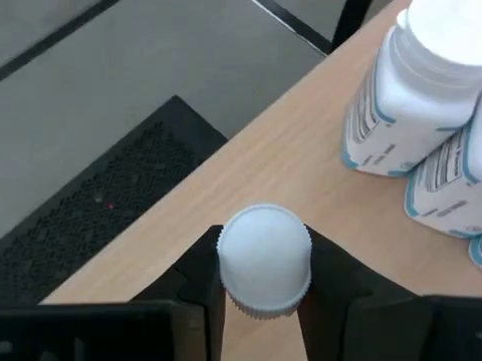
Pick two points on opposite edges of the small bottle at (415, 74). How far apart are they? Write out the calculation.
Actual span ≈ 4.3 cm
Endpoints: (380, 49), (470, 115)
Span in the image = sqrt((470 - 380)^2 + (115 - 49)^2) = 112 px
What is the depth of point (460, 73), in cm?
11.1
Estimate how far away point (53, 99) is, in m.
1.33
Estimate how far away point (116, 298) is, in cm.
16.2
